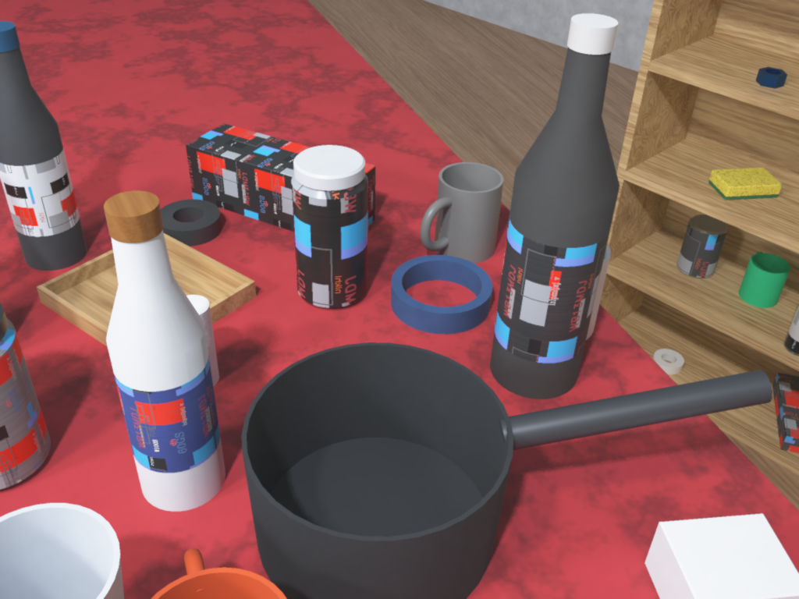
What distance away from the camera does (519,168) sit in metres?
0.588

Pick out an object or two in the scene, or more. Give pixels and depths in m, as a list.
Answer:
- jar (330, 225): 0.699 m

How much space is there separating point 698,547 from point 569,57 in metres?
0.325

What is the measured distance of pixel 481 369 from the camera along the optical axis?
698mm

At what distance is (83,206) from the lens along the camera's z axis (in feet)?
2.945

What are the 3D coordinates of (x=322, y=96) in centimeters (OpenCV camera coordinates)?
(-11.2, -29.6, 117.0)

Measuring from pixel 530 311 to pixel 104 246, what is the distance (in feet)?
1.524

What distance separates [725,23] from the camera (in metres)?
1.492

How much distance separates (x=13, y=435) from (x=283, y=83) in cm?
78.0

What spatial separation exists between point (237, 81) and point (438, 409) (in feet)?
2.580

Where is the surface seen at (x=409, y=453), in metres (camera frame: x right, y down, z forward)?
(0.007, 0.117, 0.611)

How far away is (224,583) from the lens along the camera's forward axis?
0.436 metres

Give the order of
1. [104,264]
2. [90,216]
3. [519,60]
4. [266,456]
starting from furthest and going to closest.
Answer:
[519,60] > [90,216] > [104,264] > [266,456]

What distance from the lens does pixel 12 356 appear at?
21.08 inches

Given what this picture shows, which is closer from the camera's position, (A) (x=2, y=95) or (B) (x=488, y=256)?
(A) (x=2, y=95)

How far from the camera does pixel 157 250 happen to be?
462 millimetres

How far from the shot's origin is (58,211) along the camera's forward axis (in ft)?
2.517

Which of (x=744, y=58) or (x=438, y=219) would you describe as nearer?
(x=438, y=219)
